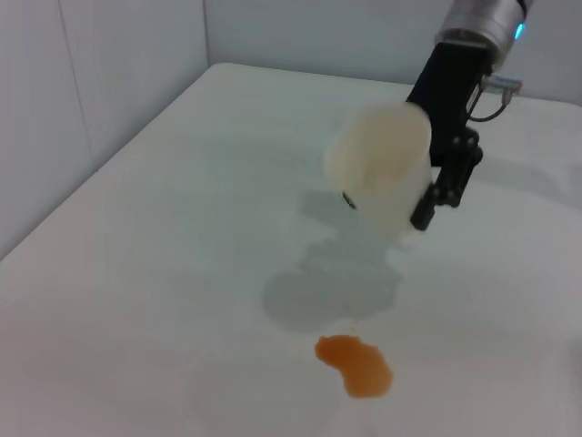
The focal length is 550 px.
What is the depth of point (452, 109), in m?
0.419
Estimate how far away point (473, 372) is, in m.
0.434
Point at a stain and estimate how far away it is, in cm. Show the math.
Pixel: (360, 363)
Edge pixels: (334, 336), (382, 395)
Size in pixels = √((382 − 334)² + (395 − 336)²) = 76 px
Actual size ≈ 6.2 cm
Distance from the camera = focal length × actual size / size in pixels = 550 × 6.2 / 76 = 44.9 cm
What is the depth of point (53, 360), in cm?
42.7
